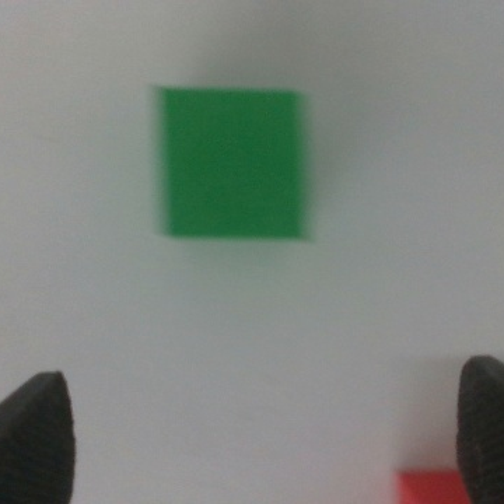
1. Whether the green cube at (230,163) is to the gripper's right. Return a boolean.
false
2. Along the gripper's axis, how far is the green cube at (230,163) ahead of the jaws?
10.9 cm forward.
